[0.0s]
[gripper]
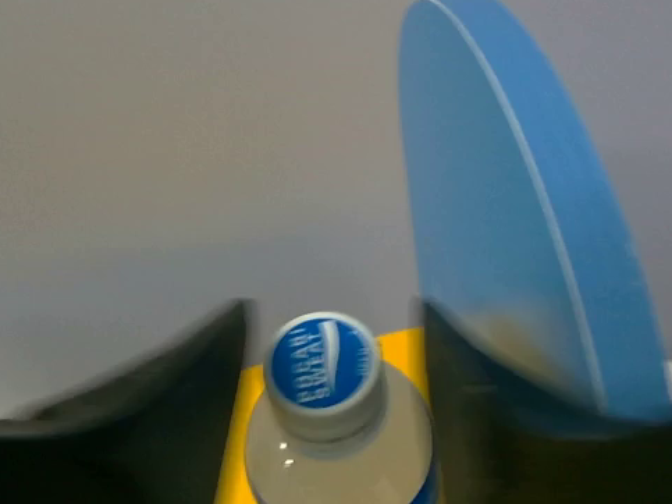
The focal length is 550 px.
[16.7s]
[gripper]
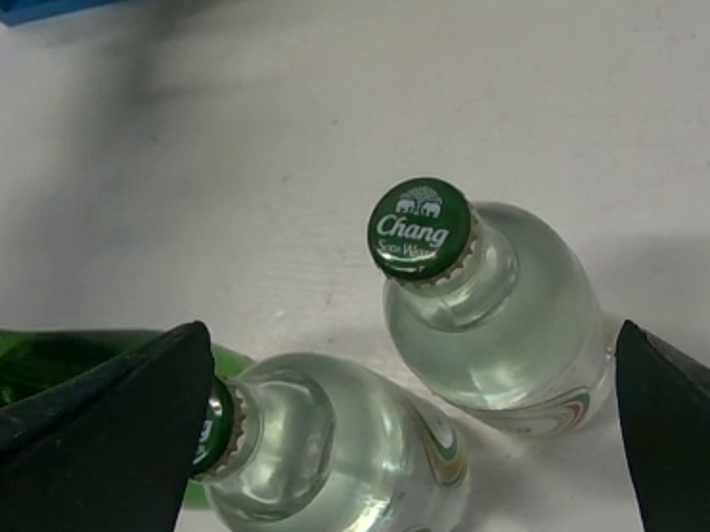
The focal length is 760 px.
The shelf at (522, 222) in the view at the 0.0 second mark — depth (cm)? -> 10.4 centimetres
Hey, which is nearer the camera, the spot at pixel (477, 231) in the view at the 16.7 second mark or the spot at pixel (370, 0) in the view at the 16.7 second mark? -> the spot at pixel (477, 231) in the view at the 16.7 second mark
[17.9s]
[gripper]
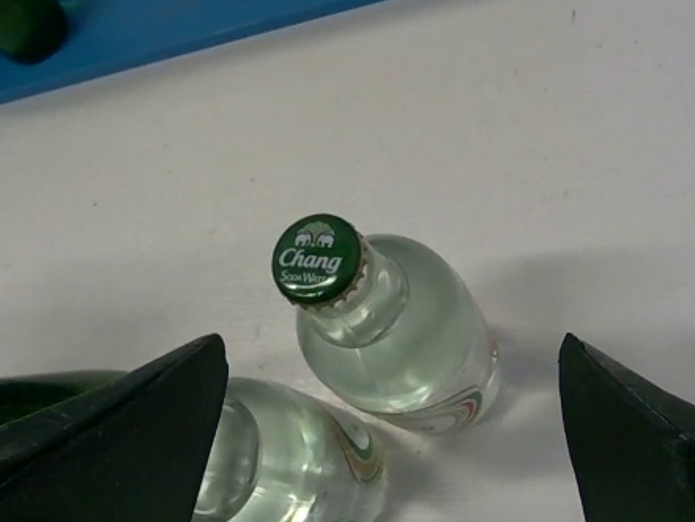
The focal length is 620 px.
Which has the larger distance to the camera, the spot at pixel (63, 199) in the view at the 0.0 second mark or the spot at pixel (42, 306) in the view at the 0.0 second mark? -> the spot at pixel (42, 306) in the view at the 0.0 second mark
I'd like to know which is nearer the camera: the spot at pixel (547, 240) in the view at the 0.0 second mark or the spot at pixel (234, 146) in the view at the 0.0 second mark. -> the spot at pixel (547, 240) in the view at the 0.0 second mark
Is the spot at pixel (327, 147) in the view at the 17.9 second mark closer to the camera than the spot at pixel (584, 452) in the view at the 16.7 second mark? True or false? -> false
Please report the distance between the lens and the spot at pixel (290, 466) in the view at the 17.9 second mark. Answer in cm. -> 21.1 centimetres
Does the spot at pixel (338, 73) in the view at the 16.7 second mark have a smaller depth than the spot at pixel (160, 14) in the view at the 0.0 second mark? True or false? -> false
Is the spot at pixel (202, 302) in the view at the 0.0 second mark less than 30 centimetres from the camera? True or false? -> false
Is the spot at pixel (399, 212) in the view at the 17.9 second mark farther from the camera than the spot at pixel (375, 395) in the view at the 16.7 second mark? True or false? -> true
